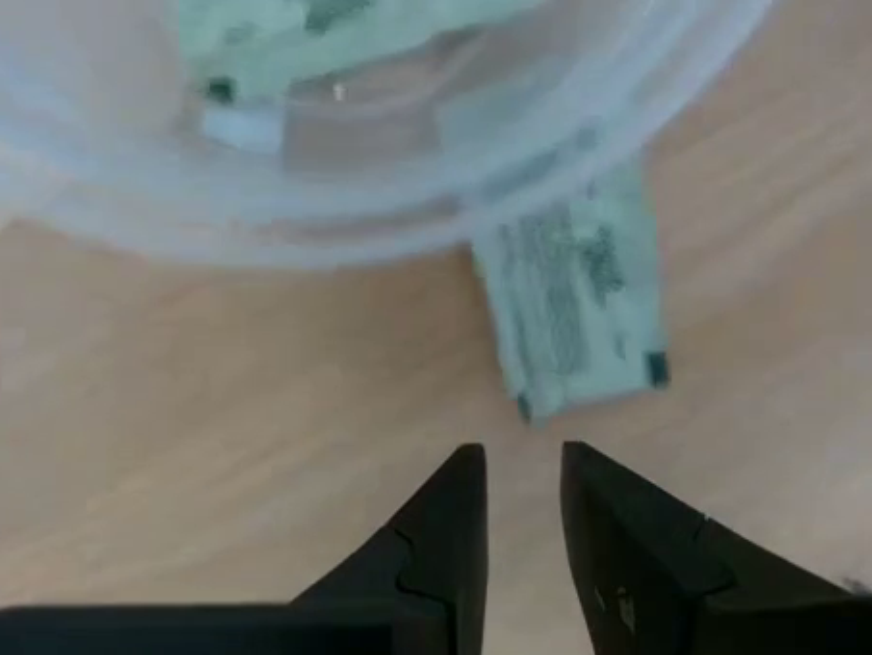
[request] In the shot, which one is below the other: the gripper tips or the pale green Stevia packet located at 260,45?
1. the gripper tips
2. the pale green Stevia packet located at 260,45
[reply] 1.
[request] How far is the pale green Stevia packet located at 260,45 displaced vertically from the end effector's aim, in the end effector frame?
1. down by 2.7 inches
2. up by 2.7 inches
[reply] 2.
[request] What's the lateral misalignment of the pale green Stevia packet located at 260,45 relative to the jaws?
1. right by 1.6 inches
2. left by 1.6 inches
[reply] 2.
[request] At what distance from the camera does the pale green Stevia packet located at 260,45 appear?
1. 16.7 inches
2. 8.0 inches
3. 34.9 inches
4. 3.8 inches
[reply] 4.
